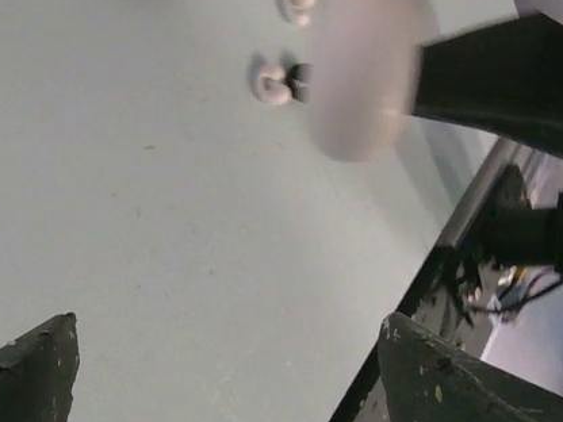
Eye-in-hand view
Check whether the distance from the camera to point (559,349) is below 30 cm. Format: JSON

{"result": false}

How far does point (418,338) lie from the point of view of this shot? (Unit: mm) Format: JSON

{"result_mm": 124}

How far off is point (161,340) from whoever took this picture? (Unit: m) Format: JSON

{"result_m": 0.325}

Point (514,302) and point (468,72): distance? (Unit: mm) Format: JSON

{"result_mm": 541}

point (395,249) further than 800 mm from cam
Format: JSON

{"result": false}

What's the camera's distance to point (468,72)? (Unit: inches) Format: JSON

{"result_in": 6.9}

